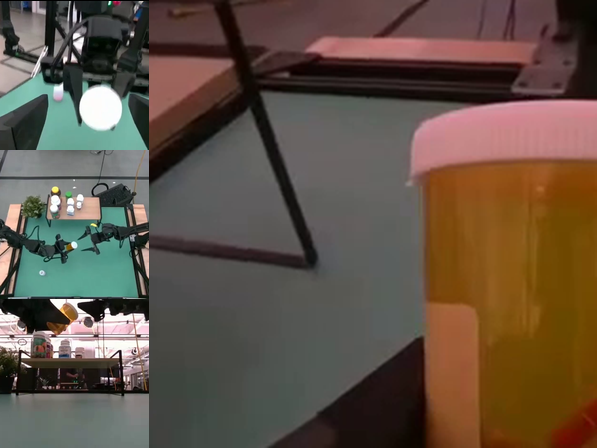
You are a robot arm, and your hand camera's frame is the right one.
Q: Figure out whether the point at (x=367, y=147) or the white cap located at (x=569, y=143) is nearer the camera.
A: The white cap located at (x=569, y=143).
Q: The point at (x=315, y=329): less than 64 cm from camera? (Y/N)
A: Y.
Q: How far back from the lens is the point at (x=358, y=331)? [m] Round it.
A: 0.38 m.
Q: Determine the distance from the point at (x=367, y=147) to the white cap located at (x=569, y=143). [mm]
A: 490 mm.
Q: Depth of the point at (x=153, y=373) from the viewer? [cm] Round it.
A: 38 cm.
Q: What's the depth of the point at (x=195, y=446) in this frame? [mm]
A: 332 mm.
